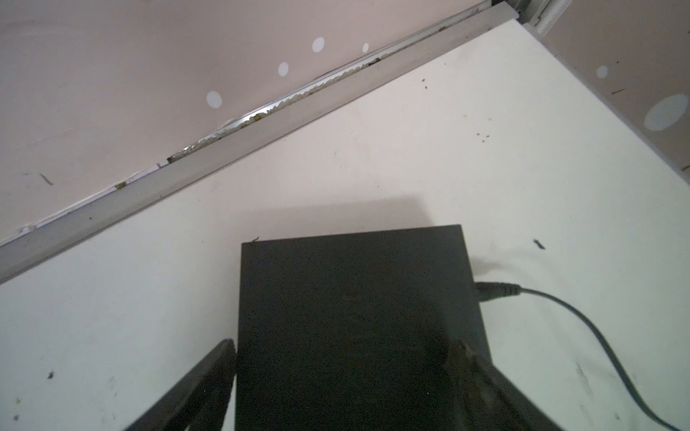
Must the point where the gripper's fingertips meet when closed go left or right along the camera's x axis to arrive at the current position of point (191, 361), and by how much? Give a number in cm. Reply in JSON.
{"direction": "left", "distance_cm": 7.0}

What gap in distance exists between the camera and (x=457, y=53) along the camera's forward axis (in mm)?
176

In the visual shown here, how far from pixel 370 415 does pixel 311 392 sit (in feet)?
0.07

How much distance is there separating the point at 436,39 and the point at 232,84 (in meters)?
0.15

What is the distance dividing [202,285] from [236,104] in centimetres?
12.0

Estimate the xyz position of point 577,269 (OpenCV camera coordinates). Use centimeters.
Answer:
(12.5, 2.9, 13.0)

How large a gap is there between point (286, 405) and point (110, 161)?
0.572 feet

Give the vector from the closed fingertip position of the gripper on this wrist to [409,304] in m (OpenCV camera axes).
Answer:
(0.027, -0.016, 0.001)

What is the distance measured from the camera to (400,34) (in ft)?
0.68

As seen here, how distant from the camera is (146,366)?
0.11m

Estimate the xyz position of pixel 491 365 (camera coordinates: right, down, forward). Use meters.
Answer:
(0.047, 0.046, 0.077)

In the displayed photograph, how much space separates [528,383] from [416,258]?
0.265 ft

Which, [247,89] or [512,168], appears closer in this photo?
[512,168]

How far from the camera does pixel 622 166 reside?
0.15m

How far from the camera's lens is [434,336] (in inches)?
3.58

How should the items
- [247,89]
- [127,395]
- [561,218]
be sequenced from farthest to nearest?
[247,89], [561,218], [127,395]

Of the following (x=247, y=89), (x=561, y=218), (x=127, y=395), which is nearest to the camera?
(x=127, y=395)

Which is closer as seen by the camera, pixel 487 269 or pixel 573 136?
pixel 487 269

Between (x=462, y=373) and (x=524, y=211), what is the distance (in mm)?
99

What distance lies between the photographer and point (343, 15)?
0.555 feet

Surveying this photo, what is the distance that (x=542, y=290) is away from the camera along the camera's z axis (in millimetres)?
126

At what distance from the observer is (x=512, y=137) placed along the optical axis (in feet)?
0.51

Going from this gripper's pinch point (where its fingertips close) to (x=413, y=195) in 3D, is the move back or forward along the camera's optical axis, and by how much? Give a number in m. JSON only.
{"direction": "forward", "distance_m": 0.046}

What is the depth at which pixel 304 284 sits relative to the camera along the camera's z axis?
97 mm

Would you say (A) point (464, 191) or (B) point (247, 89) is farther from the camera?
(B) point (247, 89)

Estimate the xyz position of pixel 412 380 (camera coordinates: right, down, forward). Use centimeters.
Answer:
(2.4, 5.6, 8.6)

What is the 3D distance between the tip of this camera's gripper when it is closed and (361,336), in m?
0.01
